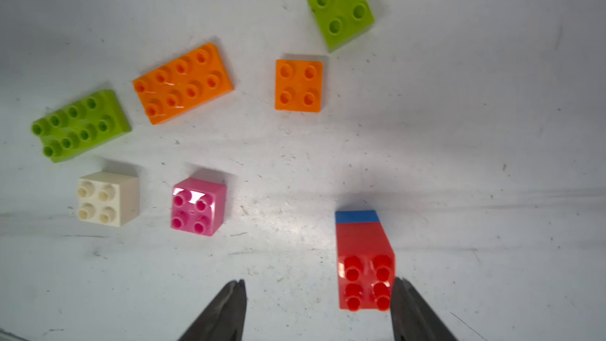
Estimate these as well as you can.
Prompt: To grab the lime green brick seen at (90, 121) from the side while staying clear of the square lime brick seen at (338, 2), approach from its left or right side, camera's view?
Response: left

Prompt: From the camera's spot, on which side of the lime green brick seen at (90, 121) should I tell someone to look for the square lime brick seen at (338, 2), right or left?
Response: right

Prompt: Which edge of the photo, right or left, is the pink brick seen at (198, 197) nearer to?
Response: left

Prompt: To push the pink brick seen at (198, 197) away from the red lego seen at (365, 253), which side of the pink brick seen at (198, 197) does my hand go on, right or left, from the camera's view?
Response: right

